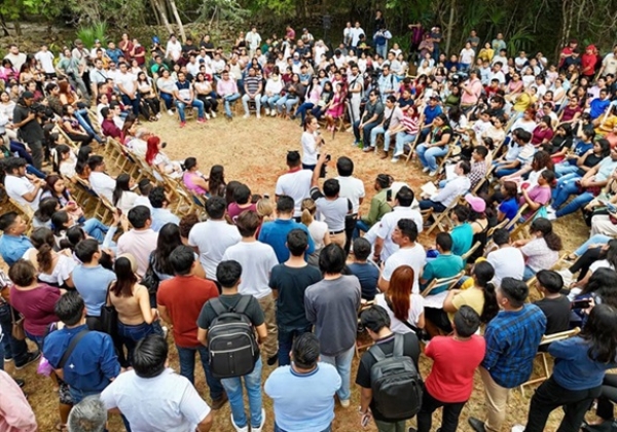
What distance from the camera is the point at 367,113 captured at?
10570mm

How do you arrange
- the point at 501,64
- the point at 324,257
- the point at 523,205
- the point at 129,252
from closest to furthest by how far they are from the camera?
the point at 324,257, the point at 129,252, the point at 523,205, the point at 501,64

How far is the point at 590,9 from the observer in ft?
46.5

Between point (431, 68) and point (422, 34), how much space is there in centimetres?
287

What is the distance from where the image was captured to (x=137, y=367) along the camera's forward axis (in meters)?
2.78

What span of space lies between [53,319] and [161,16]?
16.8 metres

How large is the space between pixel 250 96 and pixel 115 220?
288 inches

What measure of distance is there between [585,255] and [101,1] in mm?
17587

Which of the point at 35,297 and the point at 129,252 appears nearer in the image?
the point at 35,297

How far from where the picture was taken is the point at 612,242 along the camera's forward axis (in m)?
5.17

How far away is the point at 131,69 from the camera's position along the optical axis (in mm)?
12531

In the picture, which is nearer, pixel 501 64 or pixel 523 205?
pixel 523 205

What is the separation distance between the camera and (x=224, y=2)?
1694 cm

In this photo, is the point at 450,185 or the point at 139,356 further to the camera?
the point at 450,185

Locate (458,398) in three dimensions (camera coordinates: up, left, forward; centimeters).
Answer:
(-141, -115, 349)

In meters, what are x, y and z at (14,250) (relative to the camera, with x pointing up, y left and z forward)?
(-0.37, 3.13, 4.84)

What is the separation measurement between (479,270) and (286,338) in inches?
75.6

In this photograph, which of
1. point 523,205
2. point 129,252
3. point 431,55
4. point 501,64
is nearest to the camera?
point 129,252

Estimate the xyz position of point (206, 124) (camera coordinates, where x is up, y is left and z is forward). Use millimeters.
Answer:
(2416, 2716, 12039)

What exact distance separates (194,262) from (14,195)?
169 inches

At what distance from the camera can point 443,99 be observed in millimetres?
11594

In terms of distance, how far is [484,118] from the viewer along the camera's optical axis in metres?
9.22

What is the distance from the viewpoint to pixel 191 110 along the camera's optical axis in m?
12.8
